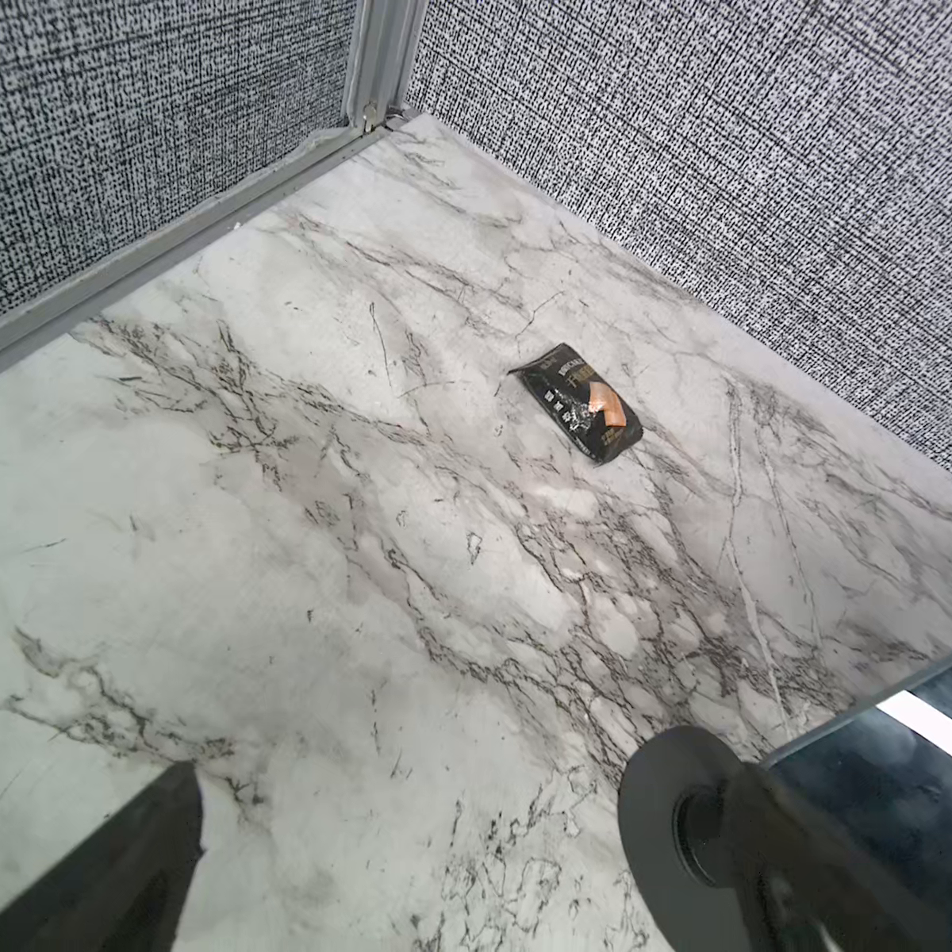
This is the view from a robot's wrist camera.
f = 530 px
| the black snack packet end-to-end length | 70 millimeters |
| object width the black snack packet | 36 millimeters |
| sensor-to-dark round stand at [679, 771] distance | 236 millimeters |
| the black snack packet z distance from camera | 312 millimeters |
